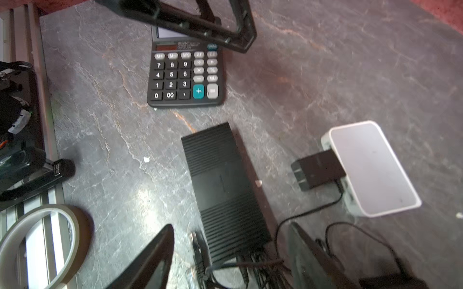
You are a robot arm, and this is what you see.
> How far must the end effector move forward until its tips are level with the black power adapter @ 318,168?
9.6 cm.
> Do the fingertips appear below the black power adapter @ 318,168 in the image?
Yes.
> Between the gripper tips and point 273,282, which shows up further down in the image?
Point 273,282.
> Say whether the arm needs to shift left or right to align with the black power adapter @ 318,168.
Right.
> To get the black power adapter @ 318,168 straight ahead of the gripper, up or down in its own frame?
Down.
